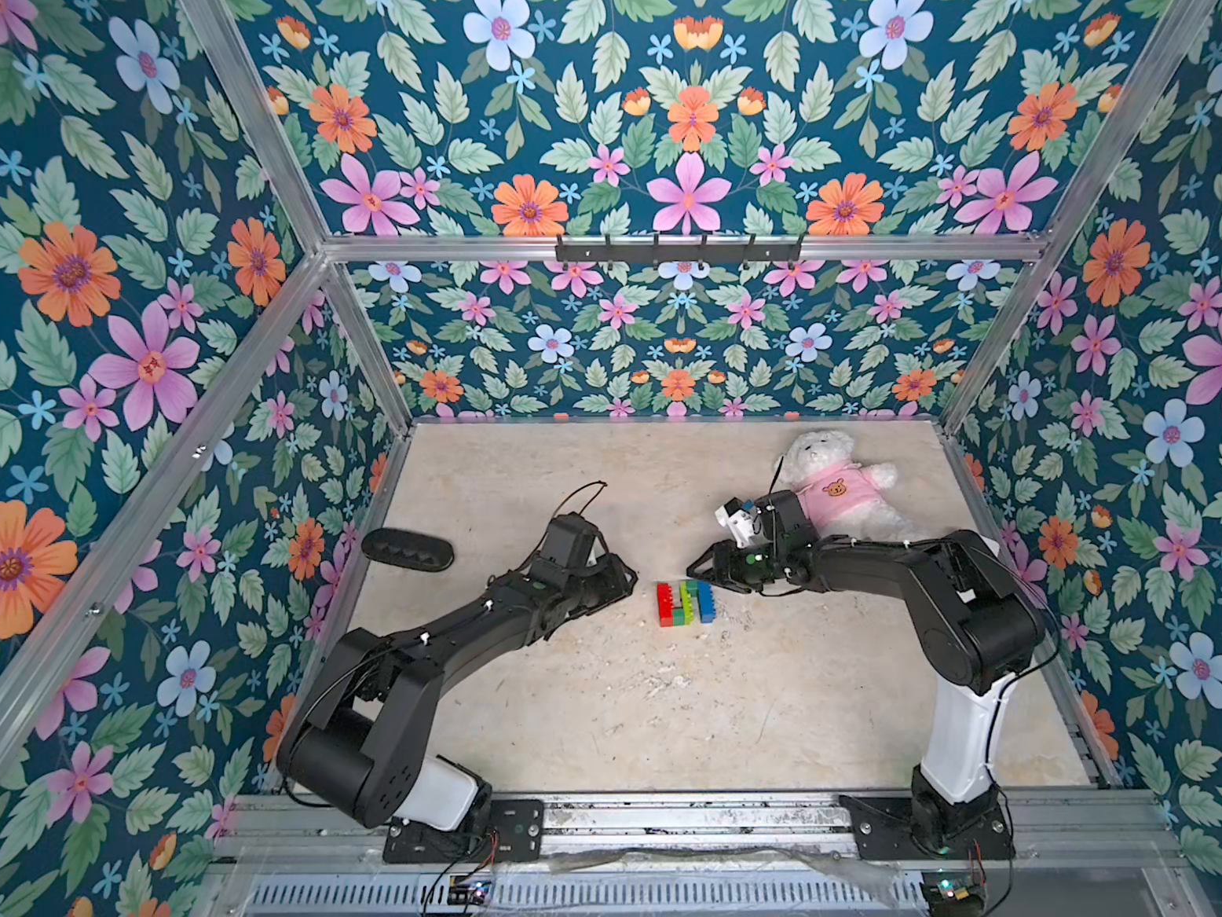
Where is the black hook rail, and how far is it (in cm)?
(702, 253), 93.6 cm
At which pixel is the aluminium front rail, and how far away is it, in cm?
(325, 856), 73.9 cm
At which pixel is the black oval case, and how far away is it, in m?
(394, 547), 0.988 m
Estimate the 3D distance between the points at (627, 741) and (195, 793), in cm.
54.7
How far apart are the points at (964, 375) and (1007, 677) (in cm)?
79.3
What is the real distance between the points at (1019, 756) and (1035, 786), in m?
0.038
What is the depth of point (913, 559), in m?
0.559
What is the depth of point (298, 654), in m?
0.925
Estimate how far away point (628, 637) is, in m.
0.925
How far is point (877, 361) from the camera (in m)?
1.156
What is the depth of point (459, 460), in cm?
116.1
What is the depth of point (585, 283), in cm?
101.9
